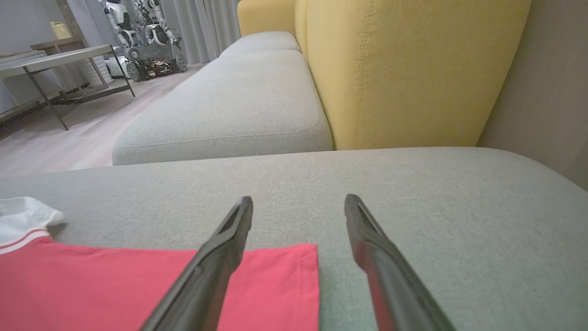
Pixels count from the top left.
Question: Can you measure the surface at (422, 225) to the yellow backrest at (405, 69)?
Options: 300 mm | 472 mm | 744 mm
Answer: 300 mm

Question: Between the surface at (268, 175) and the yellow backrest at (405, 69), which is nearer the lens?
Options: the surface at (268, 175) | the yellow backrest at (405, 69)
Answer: the surface at (268, 175)

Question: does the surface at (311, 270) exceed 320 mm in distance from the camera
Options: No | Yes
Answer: No

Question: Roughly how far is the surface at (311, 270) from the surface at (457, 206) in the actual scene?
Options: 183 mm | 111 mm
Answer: 183 mm

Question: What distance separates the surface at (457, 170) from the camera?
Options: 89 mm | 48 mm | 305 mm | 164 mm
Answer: 305 mm

